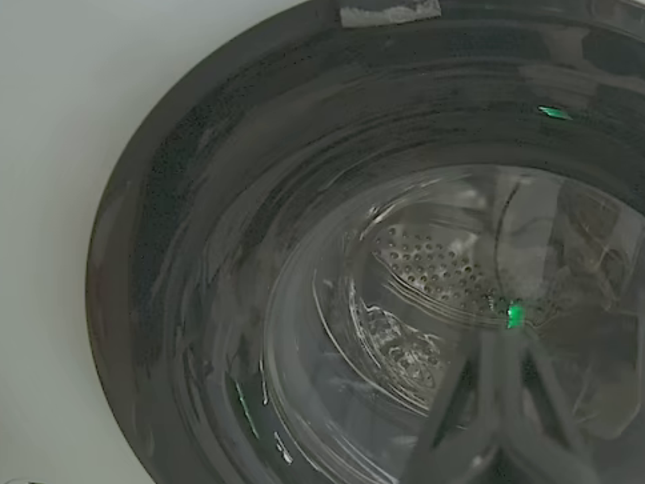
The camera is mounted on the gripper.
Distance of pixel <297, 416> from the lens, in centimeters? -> 49.0 centimeters
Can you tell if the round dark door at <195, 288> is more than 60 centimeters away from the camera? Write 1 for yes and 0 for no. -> 0
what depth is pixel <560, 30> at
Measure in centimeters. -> 30.1 centimeters
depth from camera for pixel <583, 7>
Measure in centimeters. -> 29.4 centimeters
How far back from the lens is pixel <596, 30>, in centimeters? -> 29.5 centimeters
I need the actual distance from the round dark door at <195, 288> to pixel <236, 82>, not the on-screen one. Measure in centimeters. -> 13.9 centimeters
